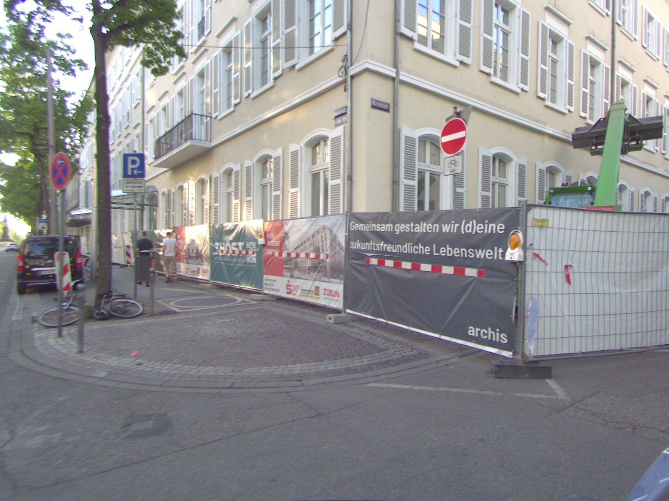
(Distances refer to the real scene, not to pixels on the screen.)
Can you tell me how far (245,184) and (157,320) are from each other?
5842 millimetres

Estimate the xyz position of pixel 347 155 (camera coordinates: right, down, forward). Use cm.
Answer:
(27, -195, 877)

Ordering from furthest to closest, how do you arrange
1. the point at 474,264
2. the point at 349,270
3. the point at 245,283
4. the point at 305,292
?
1. the point at 245,283
2. the point at 305,292
3. the point at 349,270
4. the point at 474,264

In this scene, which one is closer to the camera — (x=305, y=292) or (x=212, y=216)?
(x=305, y=292)

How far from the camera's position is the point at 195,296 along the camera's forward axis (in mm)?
11102

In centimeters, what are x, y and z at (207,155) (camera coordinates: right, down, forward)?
(-474, -342, 1554)

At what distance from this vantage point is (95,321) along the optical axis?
7.92 metres

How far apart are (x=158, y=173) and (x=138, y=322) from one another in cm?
1509

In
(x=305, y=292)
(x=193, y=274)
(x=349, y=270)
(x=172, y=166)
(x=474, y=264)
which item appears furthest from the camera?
(x=172, y=166)

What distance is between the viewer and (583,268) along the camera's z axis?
522 centimetres

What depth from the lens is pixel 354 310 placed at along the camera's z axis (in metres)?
7.55

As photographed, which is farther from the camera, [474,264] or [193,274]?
[193,274]

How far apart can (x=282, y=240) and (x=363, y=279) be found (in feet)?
10.4

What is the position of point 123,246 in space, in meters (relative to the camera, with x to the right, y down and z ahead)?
(-11.38, -0.23, 22.72)

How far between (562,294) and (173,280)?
44.9 feet

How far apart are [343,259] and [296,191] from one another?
10.4 feet

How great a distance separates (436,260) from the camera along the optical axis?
19.7 ft

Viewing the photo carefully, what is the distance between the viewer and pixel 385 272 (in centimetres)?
689

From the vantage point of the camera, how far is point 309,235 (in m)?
8.90

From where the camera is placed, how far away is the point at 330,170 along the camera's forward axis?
9164mm

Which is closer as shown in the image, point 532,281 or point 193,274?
point 532,281

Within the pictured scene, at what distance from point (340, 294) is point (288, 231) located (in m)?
2.42

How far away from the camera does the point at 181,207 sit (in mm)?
18807
